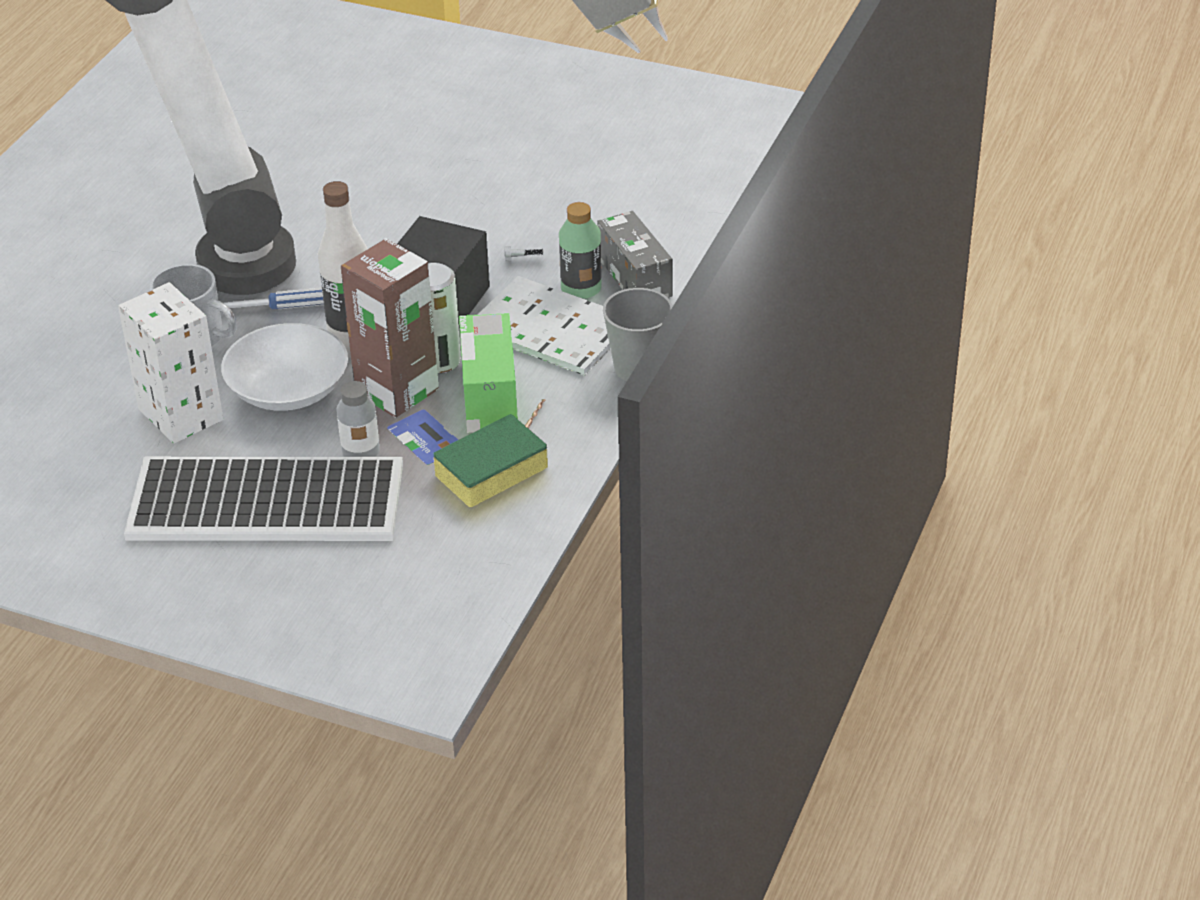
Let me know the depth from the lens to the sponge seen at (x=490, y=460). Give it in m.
~2.62 m

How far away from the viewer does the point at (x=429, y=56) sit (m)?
~3.34 m

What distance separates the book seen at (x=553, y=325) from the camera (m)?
~2.85 m

